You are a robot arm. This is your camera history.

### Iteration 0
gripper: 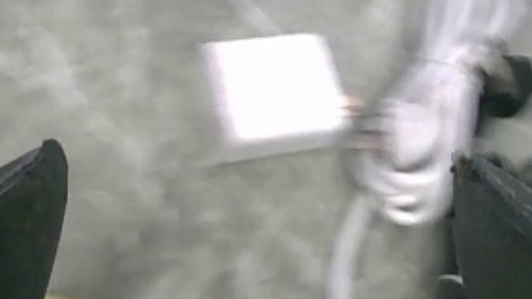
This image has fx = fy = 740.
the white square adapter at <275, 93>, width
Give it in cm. 6.2 centimetres

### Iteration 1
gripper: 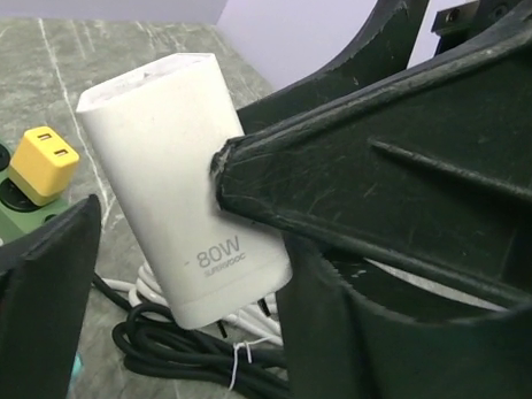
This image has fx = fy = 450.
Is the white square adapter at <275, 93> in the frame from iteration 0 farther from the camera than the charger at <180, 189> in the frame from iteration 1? Yes
